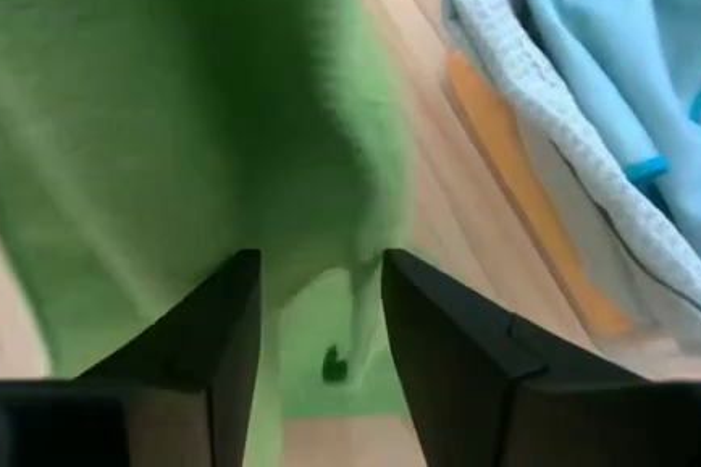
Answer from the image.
To bring the fingertips to the blue towel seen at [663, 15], the gripper must move 20.5 cm right, 4.0 cm up and 21.0 cm forward.
